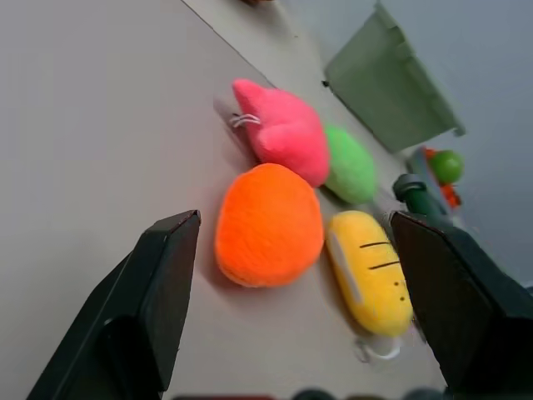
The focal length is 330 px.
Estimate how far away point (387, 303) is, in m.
0.238
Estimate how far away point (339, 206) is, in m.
0.351
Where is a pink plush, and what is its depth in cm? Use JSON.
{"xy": [284, 127], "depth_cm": 24.1}
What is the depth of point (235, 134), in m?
0.263
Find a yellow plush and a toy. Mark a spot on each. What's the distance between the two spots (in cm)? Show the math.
Yellow plush: pixel (367, 267), depth ≈ 24.5 cm
Toy: pixel (269, 239), depth ≈ 17.6 cm
Gap in the image plane ≈ 8.0 cm
Depth gap = 24.5 - 17.6 = 6.9 cm
Straight-line distance = sqrt(gap in the image plane^2 + depth gap^2) = sqrt(8.0^2 + 6.9^2) = 10.6 cm
